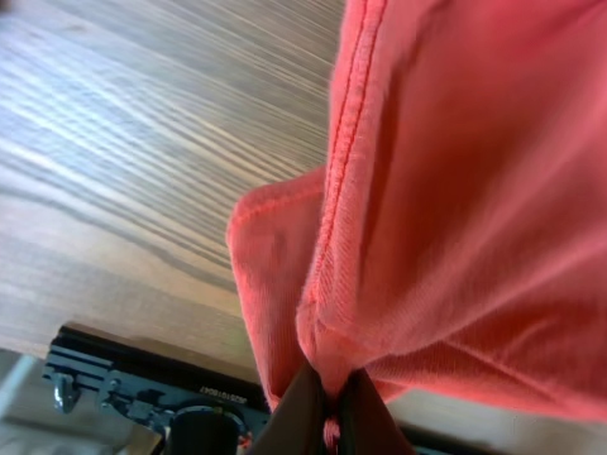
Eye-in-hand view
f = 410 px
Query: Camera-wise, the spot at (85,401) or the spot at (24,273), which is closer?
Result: spot at (24,273)
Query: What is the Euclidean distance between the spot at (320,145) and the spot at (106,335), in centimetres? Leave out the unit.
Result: 26.1
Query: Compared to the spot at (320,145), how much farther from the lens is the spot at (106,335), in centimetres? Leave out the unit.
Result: 11.8
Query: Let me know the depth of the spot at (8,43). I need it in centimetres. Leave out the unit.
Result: 22.8
